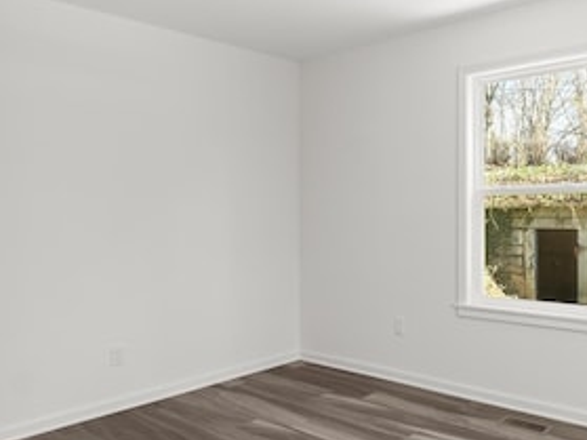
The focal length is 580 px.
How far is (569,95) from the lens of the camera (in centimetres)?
326

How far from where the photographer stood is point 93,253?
155 inches

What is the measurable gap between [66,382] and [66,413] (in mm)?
179

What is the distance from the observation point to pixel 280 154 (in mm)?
4839

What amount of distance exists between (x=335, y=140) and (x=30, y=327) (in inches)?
93.2

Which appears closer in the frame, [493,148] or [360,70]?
[493,148]

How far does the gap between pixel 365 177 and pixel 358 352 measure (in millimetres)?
1330

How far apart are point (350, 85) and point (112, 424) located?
9.12ft

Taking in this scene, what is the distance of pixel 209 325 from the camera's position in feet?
14.6

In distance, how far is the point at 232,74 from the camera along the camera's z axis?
4507mm

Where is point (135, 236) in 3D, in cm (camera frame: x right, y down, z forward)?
(-99, 10, 409)

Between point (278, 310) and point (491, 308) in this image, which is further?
point (278, 310)

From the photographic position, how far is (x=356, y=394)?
3936mm

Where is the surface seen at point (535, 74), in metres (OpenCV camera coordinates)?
(1.53, -0.92, 3.42)

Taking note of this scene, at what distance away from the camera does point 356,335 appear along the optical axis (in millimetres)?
4474

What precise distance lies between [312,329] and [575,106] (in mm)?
2723

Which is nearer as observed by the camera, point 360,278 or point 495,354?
point 495,354

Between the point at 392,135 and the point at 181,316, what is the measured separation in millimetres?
1953

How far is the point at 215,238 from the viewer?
14.7ft

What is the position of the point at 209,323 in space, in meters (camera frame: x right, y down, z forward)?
(-0.56, 0.74, 4.44)

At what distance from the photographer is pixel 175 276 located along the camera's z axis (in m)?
4.28
